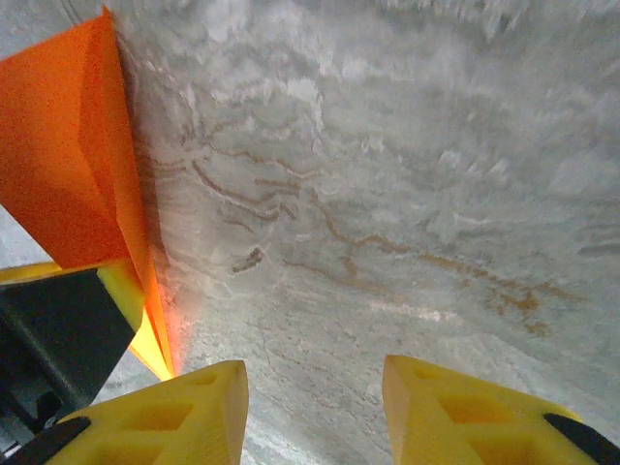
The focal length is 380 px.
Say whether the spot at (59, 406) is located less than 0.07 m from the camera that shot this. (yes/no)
no
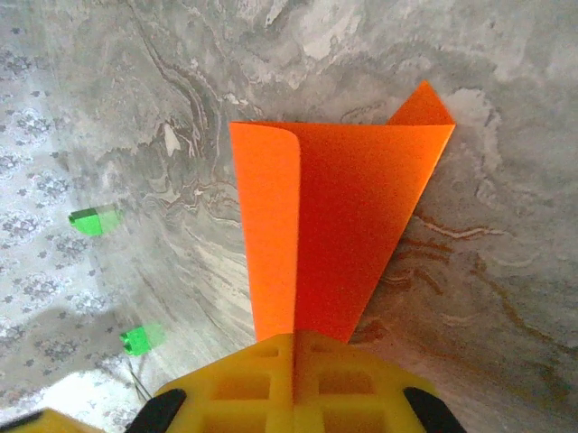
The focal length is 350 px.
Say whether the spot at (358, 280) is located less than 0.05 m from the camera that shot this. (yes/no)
no
